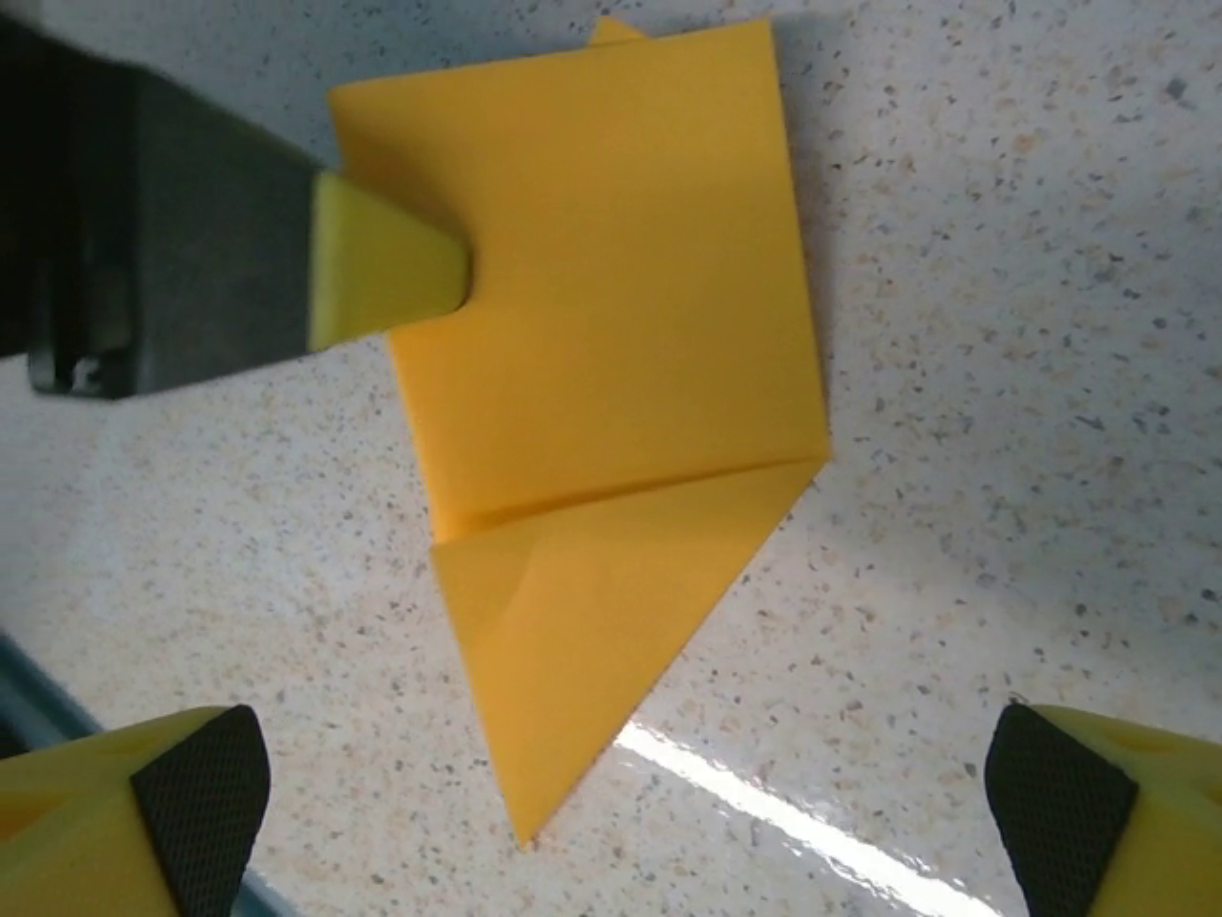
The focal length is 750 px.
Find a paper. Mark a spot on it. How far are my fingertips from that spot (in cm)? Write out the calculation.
Where the fingertips would meet: pixel (624, 744), depth ≈ 9.3 cm
Paper: pixel (617, 405), depth ≈ 17.9 cm
Ahead = object depth - fingertip depth = 17.9 - 9.3 = 8.6 cm
Right of the fingertips ≈ 0.0 cm
Down from the fingertips ≈ -4.9 cm
Distance = √(ahead² + right² + down²) = √(8.6² + 0.0² + (-4.9)²) = 9.9 cm
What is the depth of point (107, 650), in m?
0.331
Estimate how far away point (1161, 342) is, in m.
0.146
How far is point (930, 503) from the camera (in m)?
0.165
